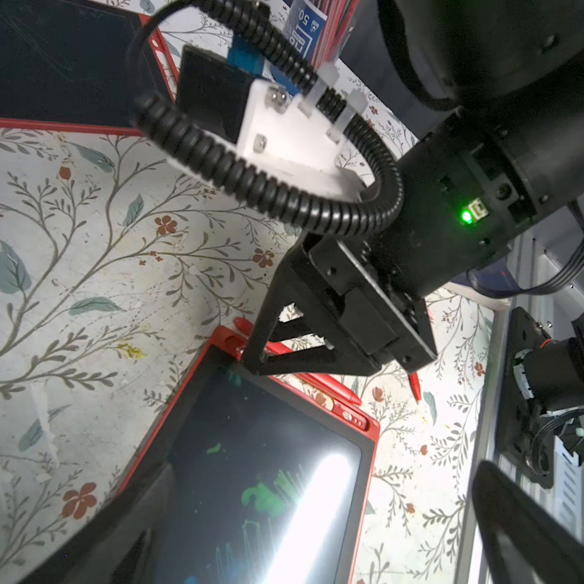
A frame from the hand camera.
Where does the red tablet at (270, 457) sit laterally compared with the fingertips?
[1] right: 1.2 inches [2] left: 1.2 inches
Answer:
2
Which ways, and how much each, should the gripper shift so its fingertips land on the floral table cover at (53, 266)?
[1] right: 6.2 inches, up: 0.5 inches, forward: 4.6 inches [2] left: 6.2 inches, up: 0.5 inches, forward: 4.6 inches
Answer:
2
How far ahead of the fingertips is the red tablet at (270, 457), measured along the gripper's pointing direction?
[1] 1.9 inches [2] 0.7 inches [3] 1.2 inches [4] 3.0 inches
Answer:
4
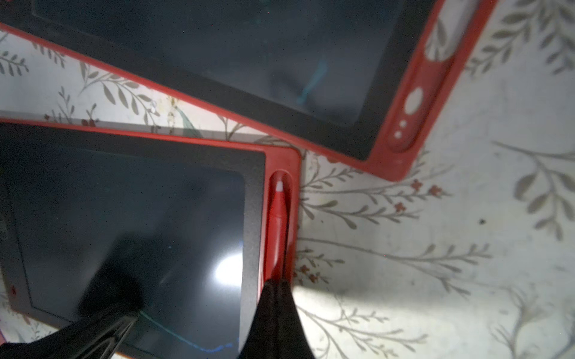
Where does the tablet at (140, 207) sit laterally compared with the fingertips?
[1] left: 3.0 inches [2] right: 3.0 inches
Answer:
1
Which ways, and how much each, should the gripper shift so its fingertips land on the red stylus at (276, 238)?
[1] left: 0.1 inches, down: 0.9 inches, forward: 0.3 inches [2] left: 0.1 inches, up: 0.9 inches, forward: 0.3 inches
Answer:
2
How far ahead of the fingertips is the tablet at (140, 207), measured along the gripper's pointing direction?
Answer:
1.1 inches.
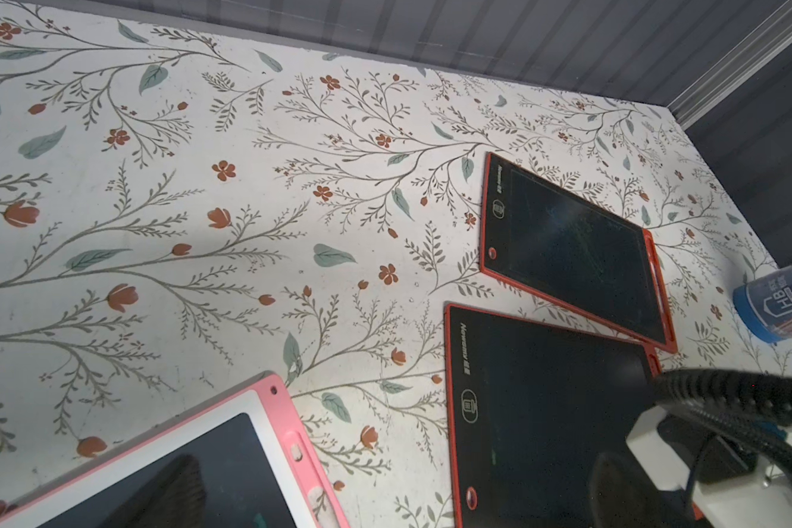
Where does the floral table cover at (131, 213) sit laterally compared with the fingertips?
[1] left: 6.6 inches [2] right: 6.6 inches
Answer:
1
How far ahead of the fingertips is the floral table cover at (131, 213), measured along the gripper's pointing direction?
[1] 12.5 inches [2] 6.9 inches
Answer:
2
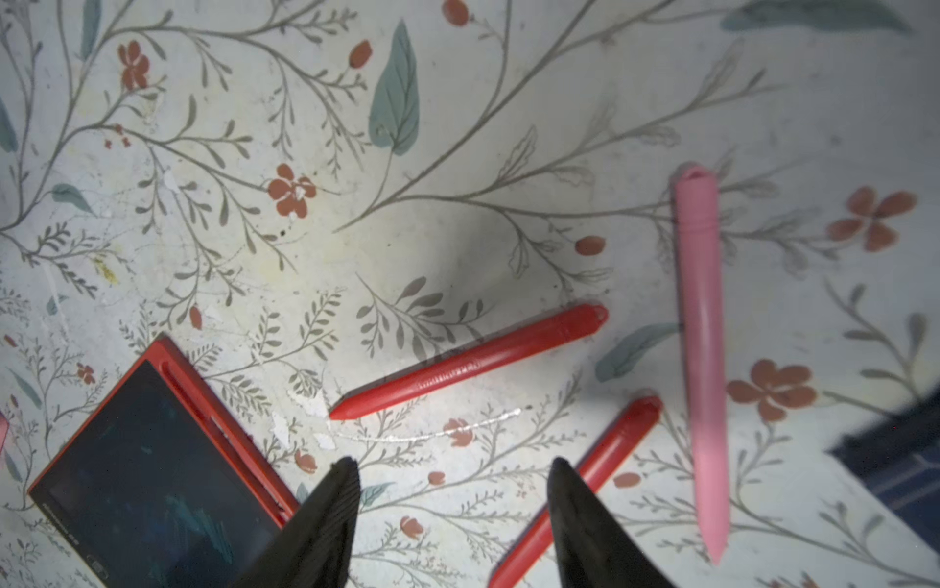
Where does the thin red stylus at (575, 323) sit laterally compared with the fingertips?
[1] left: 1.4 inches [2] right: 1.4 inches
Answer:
2
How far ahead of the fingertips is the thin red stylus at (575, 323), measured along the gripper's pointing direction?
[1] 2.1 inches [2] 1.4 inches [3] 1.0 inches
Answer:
3
